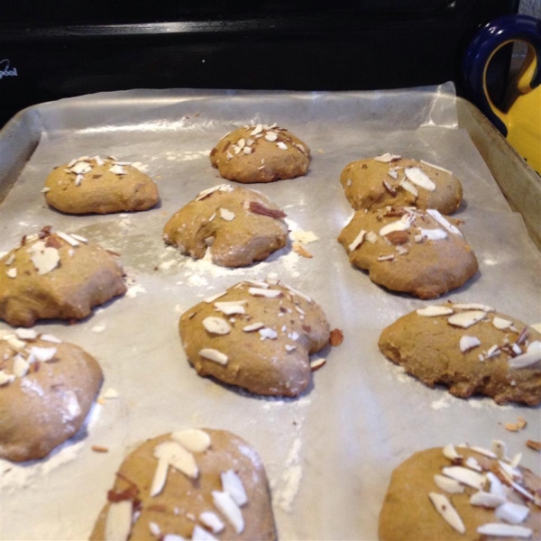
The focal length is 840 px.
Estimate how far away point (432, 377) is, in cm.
36.3
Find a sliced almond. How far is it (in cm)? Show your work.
Position in the image: (464, 476)
Opposite edges: (444, 468), (483, 483)
Apparent span = sqrt((483 - 444)**2 + (483 - 468)**2) = 42 px
Real span ~ 1.6 cm
Depth = focal length * real span / apparent span = 840 * 1.6 / 42 = 32.0 cm
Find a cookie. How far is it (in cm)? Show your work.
Position in the image: (189, 491)
Opposite edges: (108, 500), (267, 482)
Apparent span = sqrt((267 - 108)**2 + (500 - 482)**2) = 160 px
Real span ~ 5.8 cm
Depth = focal length * real span / apparent span = 840 * 5.8 / 160 = 30.4 cm
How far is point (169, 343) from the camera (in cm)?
38.9
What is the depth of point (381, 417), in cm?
35.1
